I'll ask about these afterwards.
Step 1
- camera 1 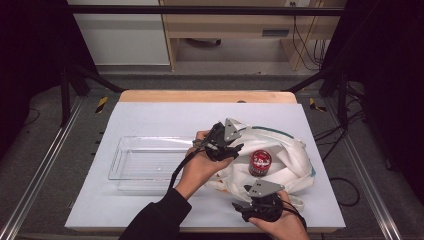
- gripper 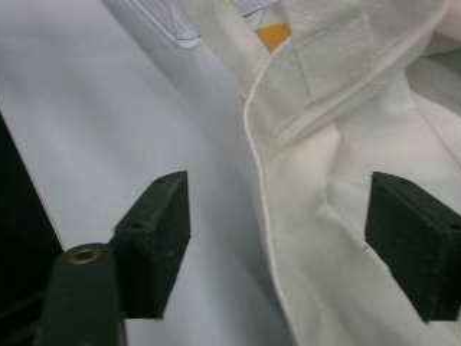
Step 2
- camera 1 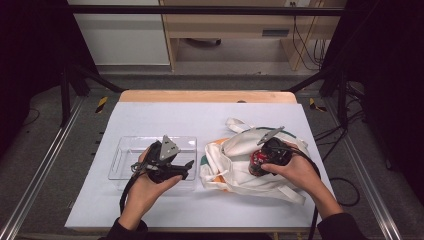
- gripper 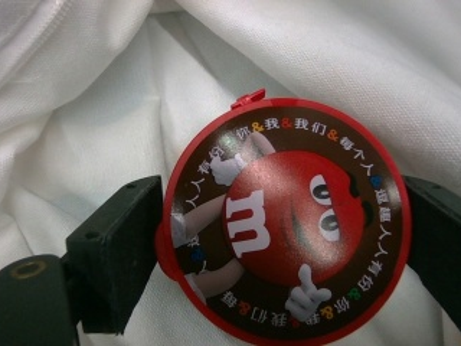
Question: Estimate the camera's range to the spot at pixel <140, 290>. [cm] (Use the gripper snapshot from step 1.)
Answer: It's roughly 6.8 centimeters from the lens.

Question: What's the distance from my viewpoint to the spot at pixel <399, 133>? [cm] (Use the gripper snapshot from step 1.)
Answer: The camera is 15.0 centimeters from the spot at pixel <399, 133>.

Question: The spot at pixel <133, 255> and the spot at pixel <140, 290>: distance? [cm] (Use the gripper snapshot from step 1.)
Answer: I'd say 0.8 centimeters.

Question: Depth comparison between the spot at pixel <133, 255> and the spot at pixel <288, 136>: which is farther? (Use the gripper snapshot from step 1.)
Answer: My answer is the spot at pixel <288, 136>.

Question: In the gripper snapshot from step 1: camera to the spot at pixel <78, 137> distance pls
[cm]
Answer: That's 17.3 centimeters.

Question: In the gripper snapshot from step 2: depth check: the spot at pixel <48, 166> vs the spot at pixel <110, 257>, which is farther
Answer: The farther one is the spot at pixel <48, 166>.

